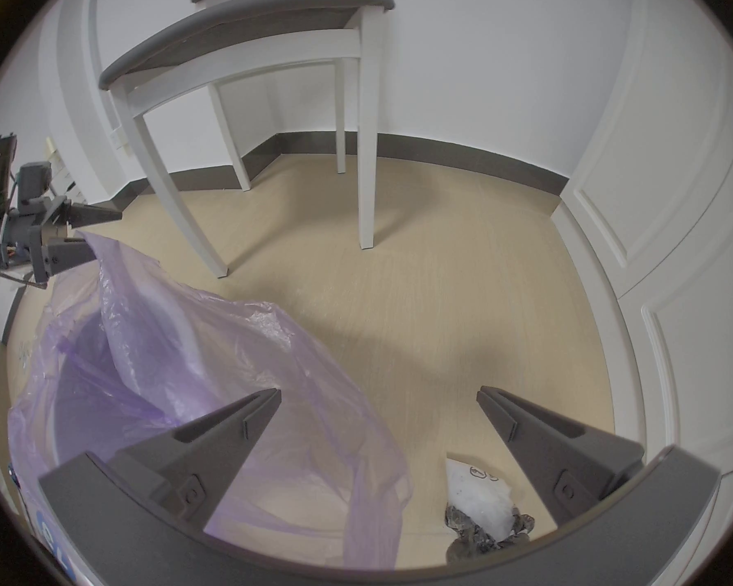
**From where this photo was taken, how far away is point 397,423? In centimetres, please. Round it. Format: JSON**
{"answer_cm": 28}

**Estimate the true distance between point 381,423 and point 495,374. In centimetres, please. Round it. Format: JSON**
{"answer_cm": 21}

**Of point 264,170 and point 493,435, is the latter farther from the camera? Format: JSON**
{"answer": false}

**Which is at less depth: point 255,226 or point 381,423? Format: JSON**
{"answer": "point 381,423"}

